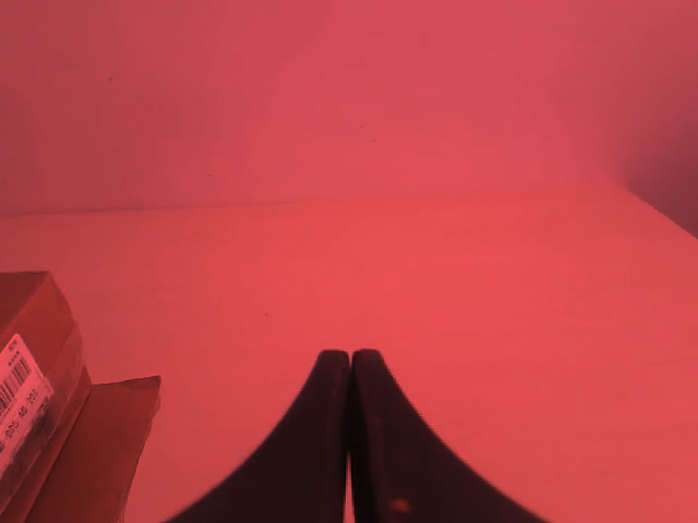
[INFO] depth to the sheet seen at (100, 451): 35.4 centimeters
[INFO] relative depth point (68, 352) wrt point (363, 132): -31.4 centimeters
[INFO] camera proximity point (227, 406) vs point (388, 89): Point (227, 406)
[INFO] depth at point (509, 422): 37.9 centimeters
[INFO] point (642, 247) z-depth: 59.8 centimeters
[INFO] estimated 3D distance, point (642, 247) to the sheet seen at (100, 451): 55.9 centimeters
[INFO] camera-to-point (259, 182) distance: 70.1 centimeters
